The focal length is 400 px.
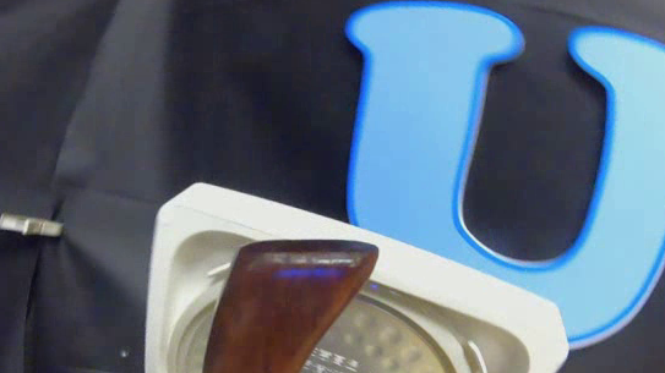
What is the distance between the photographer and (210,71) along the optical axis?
521 millimetres

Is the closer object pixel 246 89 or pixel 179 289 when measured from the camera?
pixel 179 289

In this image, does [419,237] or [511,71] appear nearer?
[511,71]

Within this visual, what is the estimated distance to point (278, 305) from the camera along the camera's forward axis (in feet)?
0.255

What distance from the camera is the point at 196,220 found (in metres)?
0.182

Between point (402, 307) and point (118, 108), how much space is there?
63.1cm

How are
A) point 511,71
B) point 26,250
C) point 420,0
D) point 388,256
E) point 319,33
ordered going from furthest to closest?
point 26,250
point 319,33
point 420,0
point 511,71
point 388,256

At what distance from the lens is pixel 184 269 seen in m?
0.194

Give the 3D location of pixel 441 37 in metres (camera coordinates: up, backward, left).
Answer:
(0.156, -0.324, -0.104)

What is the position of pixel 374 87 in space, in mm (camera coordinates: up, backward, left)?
(109, -368, -43)

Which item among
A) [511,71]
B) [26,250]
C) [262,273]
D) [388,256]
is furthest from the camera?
[26,250]

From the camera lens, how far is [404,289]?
0.166m

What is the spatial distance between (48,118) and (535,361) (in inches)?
30.20

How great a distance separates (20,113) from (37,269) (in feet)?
1.137

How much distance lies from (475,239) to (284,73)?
0.288 m

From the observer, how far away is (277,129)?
1.483ft

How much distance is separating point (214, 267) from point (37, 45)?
2.032 feet

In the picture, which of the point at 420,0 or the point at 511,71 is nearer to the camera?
the point at 511,71

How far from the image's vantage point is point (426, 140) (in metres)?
0.339

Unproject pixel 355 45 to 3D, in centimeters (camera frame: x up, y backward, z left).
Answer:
(16.6, -38.4, -3.1)

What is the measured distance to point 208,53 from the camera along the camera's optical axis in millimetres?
524

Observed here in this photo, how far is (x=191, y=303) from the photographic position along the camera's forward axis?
199mm

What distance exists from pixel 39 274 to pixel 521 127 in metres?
0.790
